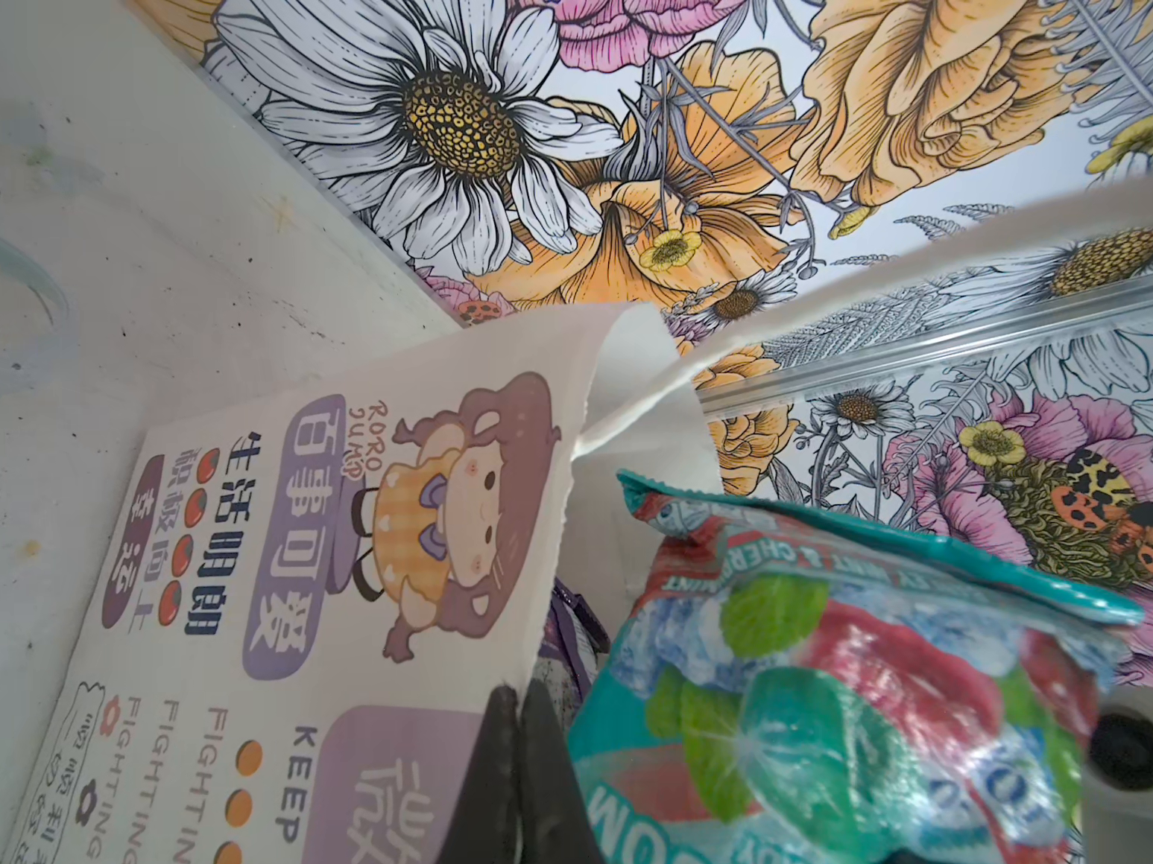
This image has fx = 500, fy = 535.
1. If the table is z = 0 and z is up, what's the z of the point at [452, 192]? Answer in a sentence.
It's 3.2 in up.
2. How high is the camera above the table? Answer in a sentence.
It's 11.8 in up.
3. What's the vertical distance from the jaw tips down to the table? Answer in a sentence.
The drop is 9.7 in.
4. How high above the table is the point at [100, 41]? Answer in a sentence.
It's 0.0 in up.
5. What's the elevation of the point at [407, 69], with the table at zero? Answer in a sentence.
Its height is 4.5 in.
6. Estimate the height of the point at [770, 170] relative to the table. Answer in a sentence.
It's 13.7 in up.
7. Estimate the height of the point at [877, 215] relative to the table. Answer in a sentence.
Its height is 17.4 in.
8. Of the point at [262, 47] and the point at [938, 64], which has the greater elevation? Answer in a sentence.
The point at [938, 64] is higher.
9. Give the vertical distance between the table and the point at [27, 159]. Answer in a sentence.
Its height is 0.0 in.
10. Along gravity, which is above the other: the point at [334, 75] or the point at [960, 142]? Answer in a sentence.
The point at [960, 142] is higher.
